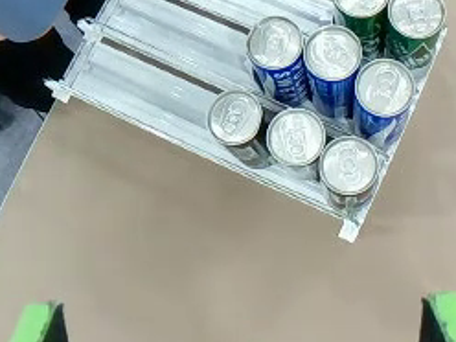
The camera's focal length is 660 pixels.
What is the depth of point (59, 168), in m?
0.735
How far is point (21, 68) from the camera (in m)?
0.943
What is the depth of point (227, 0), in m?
0.750
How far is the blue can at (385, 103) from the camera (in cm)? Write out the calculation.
Actual size ≈ 4.6 cm
Edges: (356, 98), (408, 107)
Size in pixels = √((408 - 356)² + (107 - 98)²) = 53 px
Depth = focal length · actual size / size in pixels = 660 · 4.6 / 53 = 57.3 cm
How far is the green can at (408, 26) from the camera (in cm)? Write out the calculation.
Actual size ≈ 4.8 cm
Edges: (389, 25), (442, 29)
Size in pixels = √((442 - 389)² + (29 - 25)²) = 53 px
Depth = focal length · actual size / size in pixels = 660 · 4.8 / 53 = 59.8 cm
